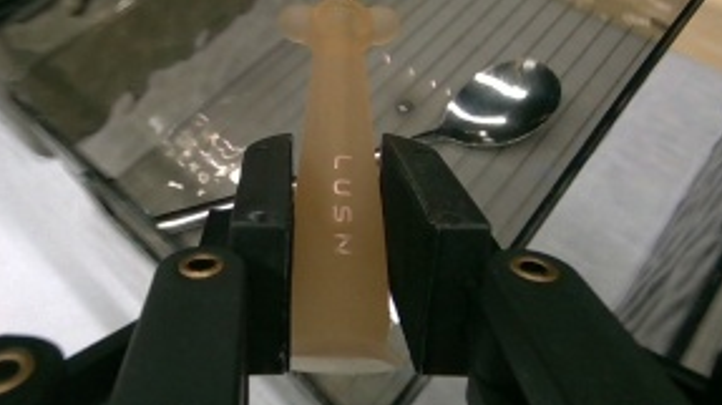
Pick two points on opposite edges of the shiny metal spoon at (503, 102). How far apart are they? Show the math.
Real size ≈ 4.8 cm
Opposite edges: (462, 144), (543, 64)
Size in pixels = √((543 − 462)² + (144 − 64)²) = 114 px
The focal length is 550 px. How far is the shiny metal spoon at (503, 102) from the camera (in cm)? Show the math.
Distance = focal length × real size ÷ size in pixels = 550 × 4.8 ÷ 114 = 23.2 cm
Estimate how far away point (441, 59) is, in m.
0.270
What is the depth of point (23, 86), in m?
0.183
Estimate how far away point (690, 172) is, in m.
0.225
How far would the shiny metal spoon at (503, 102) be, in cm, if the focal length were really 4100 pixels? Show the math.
Distance = focal length × real size ÷ size in pixels = 4100 × 4.8 ÷ 114 = 172.6 cm
